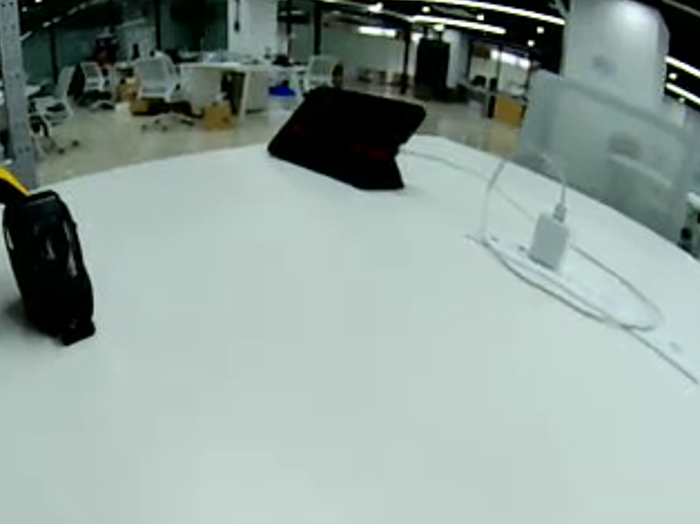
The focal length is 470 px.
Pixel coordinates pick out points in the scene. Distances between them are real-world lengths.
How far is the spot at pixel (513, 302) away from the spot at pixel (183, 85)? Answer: Roughly 445.7 centimetres.
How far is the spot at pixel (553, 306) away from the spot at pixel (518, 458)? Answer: Roughly 20.8 centimetres.
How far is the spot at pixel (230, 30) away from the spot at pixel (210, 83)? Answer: Roughly 165.3 centimetres.
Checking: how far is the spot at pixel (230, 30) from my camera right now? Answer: Roughly 529.7 centimetres.
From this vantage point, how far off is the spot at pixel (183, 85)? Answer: Roughly 415.3 centimetres.
